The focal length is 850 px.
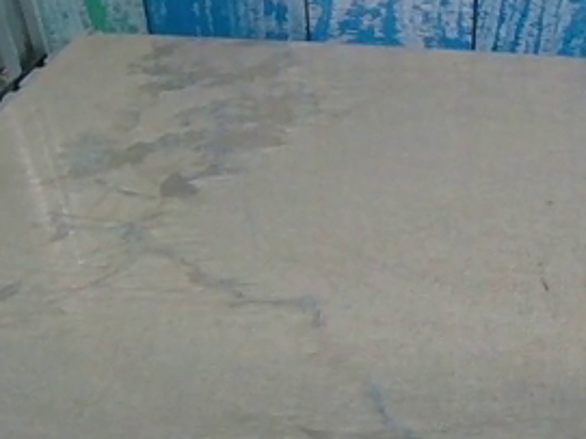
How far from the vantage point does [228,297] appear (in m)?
0.30

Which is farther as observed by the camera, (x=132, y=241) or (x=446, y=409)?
(x=132, y=241)

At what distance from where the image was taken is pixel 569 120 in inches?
15.27

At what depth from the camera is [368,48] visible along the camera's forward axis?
1.535 ft

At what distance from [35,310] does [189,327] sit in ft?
0.18

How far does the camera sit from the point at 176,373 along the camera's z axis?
275mm

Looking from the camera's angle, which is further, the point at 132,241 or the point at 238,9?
the point at 238,9

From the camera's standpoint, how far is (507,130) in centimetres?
38.4

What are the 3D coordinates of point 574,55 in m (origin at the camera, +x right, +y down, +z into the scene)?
(0.158, -0.093, 0.464)

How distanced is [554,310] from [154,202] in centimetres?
16.8

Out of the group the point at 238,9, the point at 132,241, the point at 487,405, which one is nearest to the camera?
the point at 487,405

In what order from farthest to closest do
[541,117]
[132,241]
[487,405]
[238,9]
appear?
[238,9] → [541,117] → [132,241] → [487,405]

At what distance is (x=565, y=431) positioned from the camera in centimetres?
23.7

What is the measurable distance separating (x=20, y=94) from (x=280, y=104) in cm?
12.9

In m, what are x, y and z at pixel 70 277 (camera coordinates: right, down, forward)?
(-0.079, 0.022, 0.321)

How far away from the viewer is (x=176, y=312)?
11.78 inches

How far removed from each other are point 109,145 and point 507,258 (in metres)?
0.19

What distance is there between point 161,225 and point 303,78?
0.14 metres

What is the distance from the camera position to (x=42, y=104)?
437mm

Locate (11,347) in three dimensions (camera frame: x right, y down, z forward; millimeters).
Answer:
(-90, 42, 293)

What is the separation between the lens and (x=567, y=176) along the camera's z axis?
1.146ft

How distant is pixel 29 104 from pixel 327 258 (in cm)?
19.6
